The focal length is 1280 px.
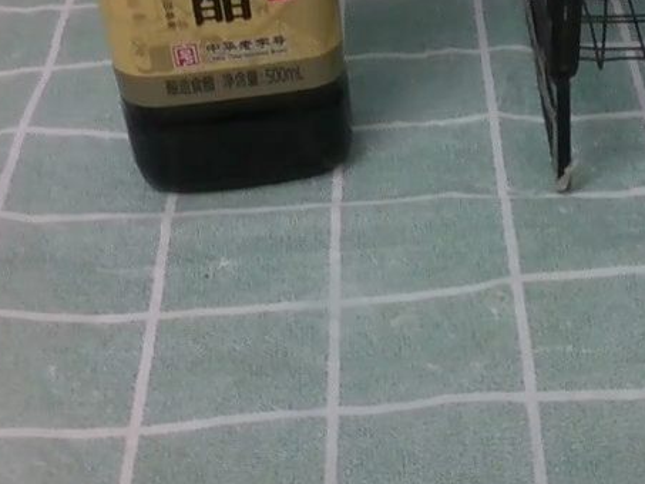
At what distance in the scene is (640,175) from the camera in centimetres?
37.4

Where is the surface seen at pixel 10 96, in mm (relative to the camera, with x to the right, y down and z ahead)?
(-100, -47, 430)

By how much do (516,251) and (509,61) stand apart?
0.323 ft

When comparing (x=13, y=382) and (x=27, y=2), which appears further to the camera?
(x=27, y=2)

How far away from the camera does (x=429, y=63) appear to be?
424 millimetres

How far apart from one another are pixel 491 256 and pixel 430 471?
0.08 meters

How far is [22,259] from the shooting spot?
36.4 cm

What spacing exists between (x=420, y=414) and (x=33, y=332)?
0.347ft

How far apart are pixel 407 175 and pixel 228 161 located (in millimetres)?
52

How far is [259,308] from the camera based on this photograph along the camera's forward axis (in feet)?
1.12

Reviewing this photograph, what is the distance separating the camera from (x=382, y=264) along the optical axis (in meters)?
0.35

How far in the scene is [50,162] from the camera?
15.67 inches

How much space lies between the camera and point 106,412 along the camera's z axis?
1.039 feet

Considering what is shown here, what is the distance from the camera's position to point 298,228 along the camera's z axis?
1.194 ft

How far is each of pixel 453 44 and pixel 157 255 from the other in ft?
0.45

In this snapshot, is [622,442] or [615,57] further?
[615,57]

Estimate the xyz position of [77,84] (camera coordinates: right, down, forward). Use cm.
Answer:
(-7.9, -5.1, 43.2)

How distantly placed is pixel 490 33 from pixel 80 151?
143 mm

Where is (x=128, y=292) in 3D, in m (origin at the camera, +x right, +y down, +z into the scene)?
(-0.051, 0.014, 0.349)

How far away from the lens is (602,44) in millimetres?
417
